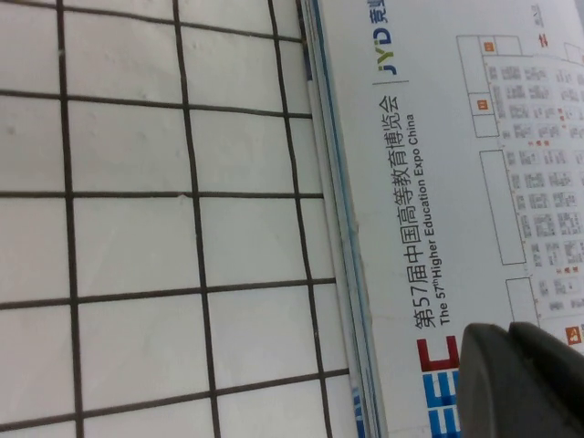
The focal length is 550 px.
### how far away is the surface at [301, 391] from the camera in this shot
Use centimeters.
23

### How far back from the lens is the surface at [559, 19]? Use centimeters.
30

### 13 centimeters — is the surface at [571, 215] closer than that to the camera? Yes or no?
No

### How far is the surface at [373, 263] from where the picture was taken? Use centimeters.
25

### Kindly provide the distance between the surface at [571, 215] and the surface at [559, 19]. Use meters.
0.11

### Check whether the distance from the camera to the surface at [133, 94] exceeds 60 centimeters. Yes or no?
No

